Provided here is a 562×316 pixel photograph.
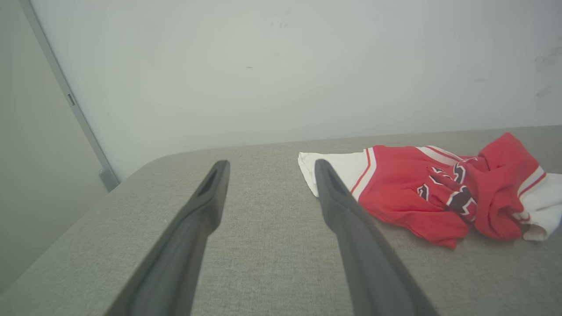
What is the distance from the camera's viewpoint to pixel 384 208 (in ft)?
0.784

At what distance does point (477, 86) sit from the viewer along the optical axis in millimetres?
587

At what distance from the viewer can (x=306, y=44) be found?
1.899 feet

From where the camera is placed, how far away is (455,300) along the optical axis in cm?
17.4

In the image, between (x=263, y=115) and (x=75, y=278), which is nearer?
(x=75, y=278)

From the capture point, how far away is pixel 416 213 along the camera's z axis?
22.0 cm

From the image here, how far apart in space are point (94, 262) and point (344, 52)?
2.185ft

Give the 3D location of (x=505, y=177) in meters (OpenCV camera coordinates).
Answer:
(0.226, 0.026, 0.201)

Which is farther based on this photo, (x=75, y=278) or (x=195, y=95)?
(x=195, y=95)

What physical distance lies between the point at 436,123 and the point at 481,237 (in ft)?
1.765

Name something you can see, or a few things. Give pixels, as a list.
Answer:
- garment [417, 192]

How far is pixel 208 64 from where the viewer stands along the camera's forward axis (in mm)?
623

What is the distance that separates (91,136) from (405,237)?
3.203ft

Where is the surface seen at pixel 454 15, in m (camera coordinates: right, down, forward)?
(0.449, -0.347, 0.516)

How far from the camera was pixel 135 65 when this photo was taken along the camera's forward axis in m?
0.640

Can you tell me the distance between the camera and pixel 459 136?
42.6cm

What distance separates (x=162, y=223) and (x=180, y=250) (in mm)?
286

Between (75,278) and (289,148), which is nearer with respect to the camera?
(75,278)
